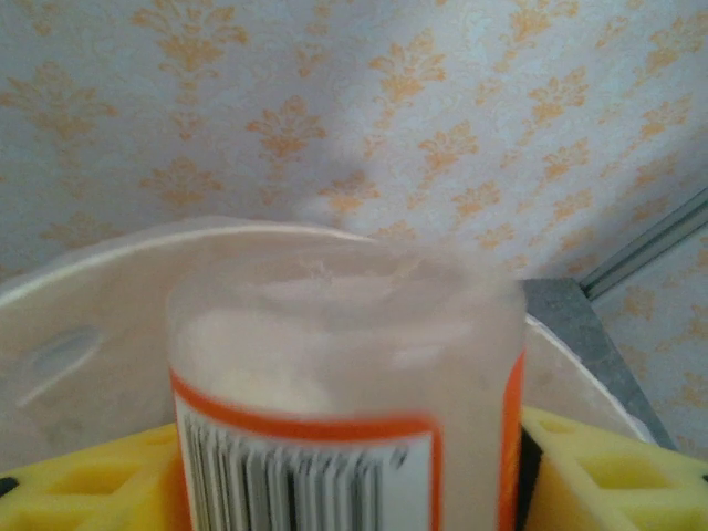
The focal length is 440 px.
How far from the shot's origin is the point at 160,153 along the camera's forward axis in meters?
0.30

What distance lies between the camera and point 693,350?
0.59 metres

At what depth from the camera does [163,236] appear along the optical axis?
0.464 ft

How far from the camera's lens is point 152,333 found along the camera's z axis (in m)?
0.17

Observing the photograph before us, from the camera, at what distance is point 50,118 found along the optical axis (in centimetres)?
26.2

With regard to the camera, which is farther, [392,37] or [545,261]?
[545,261]

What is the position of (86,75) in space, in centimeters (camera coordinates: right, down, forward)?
(-15.0, -10.9, 24.7)

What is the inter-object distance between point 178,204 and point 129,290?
22.0cm

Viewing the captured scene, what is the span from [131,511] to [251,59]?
0.26 meters

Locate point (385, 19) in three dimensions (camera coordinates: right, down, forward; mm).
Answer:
(23, -151, 264)

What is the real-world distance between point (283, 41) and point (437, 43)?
102mm

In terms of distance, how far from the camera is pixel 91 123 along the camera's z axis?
27.2 cm

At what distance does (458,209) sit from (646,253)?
14.10 inches

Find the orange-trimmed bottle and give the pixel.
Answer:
(343, 333)

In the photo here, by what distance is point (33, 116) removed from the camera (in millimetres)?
259

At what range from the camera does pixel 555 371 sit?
6.81 inches

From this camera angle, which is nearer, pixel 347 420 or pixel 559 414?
pixel 347 420

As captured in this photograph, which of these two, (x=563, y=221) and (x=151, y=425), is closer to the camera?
(x=151, y=425)

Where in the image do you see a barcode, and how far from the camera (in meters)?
[266, 492], 0.051 meters
